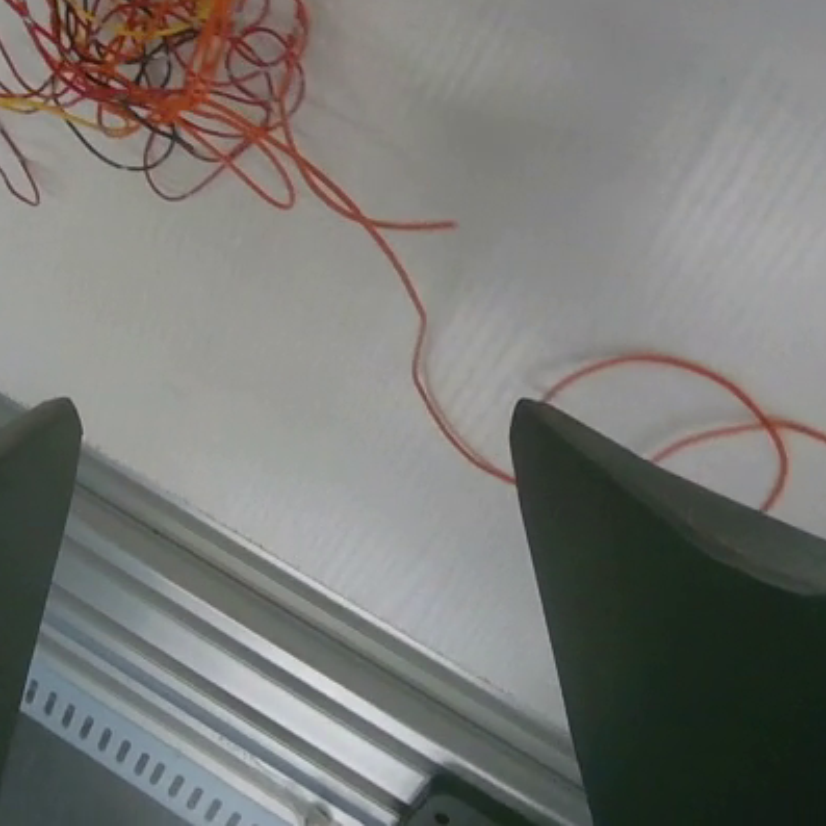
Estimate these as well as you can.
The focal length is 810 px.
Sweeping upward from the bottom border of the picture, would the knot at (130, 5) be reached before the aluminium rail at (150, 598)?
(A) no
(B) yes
A
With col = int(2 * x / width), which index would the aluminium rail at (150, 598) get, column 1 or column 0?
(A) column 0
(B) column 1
A
